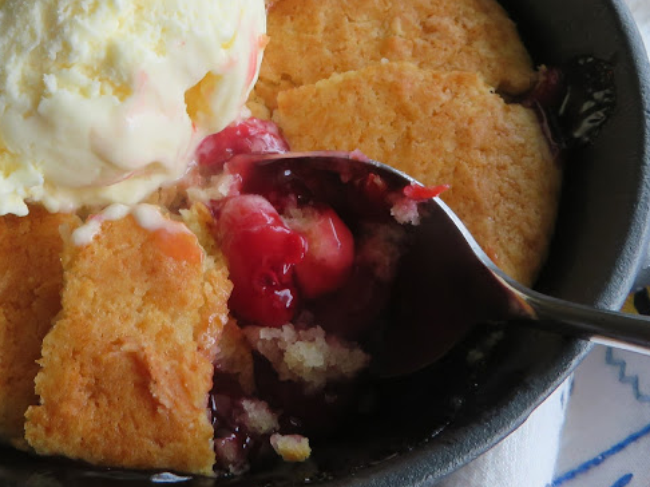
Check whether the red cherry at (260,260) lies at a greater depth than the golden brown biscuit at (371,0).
Nope.
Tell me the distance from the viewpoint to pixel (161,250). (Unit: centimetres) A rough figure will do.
I'd estimate 22cm.
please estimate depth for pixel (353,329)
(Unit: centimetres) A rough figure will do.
Approximately 23cm.
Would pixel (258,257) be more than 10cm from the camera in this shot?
Yep.
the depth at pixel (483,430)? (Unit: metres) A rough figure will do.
Close to 0.21m.
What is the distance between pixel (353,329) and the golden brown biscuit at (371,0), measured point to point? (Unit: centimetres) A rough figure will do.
Looks like 7cm.
